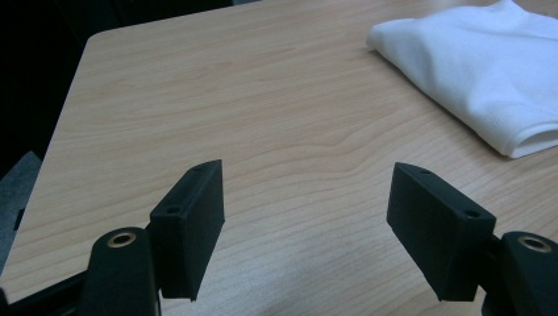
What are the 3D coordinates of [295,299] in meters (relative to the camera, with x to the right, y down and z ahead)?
(0.007, 0.063, 0.127)

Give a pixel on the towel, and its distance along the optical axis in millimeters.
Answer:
[474,73], 196 millimeters

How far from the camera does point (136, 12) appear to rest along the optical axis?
123.1 cm

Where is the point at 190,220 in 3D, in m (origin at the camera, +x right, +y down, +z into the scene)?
(-0.022, 0.015, 0.071)

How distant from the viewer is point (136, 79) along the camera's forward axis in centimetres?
29.4

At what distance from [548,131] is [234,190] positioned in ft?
0.604

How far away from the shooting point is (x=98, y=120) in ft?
0.806

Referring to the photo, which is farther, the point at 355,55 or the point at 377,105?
the point at 355,55

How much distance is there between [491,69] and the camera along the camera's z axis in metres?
0.193

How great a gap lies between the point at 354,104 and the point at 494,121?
0.092 m

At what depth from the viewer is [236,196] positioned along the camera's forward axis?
0.565 ft

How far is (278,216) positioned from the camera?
160 mm

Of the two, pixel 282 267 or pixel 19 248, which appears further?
pixel 19 248

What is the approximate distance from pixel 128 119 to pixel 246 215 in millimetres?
152

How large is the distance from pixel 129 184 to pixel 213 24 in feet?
0.946

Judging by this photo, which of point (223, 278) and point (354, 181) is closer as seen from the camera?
point (223, 278)

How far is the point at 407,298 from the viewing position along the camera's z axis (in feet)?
0.405

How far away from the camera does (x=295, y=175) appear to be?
0.590 feet
